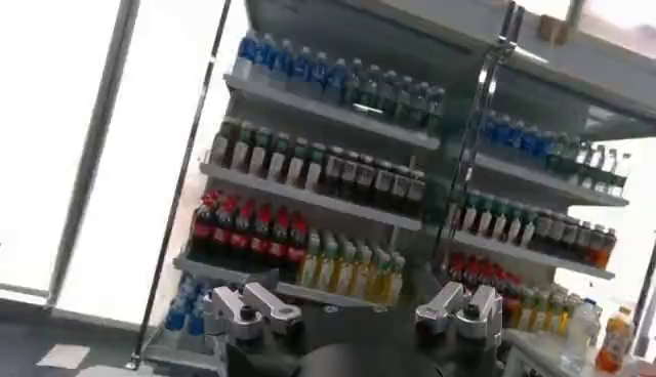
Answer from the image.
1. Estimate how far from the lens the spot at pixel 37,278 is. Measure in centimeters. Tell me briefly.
The depth is 175 cm.
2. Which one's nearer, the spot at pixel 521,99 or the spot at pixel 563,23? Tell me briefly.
The spot at pixel 563,23.
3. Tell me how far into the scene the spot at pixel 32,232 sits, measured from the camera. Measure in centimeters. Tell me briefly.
Close to 174 cm.
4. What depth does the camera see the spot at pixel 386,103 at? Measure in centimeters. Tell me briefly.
Estimated at 138 cm.
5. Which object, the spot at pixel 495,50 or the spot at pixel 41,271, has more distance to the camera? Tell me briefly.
The spot at pixel 41,271, it's more distant.
